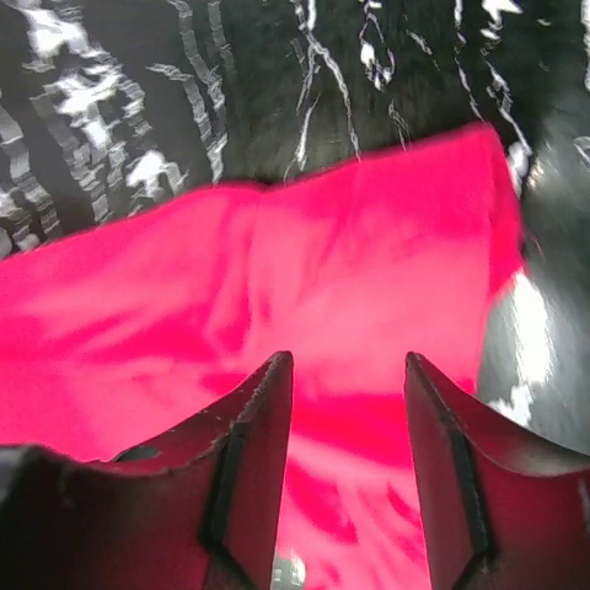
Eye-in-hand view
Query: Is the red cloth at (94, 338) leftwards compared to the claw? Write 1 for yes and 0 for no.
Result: 1
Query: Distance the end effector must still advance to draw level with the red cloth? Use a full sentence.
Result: The fingertips would draw level with the red cloth after a forward move of 3.7 inches.
